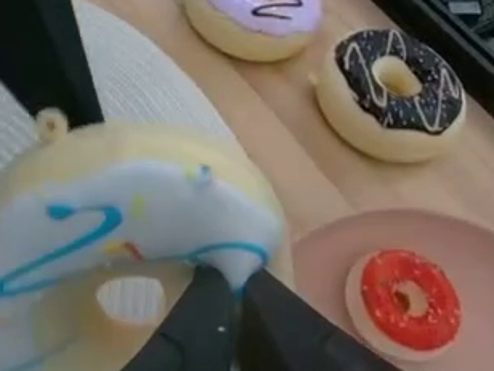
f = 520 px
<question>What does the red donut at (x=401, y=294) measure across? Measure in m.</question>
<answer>My estimate is 0.049 meters.</answer>
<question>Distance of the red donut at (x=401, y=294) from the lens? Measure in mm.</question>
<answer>Roughly 222 millimeters.</answer>
